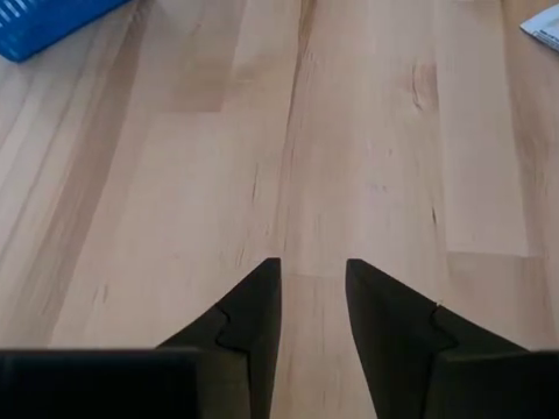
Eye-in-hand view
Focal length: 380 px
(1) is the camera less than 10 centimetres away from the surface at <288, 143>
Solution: no
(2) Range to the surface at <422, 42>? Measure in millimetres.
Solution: 255 millimetres
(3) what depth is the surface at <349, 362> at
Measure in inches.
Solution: 7.0 inches
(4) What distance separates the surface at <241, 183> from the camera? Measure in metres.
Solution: 0.225 metres
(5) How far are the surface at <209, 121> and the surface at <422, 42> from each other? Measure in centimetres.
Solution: 15.4 centimetres
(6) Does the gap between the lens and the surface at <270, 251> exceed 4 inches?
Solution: yes
